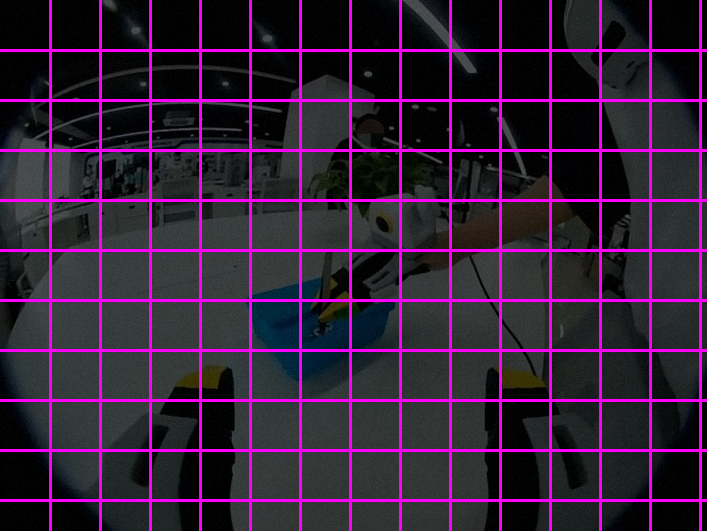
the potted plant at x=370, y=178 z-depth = 0.627 m
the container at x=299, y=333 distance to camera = 0.300 m
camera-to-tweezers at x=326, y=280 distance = 0.265 m
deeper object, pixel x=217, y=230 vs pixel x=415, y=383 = pixel x=217, y=230
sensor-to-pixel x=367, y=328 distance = 0.287 m
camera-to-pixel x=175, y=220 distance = 1.822 m
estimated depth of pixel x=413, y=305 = 0.417 m
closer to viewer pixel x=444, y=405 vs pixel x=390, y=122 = pixel x=444, y=405
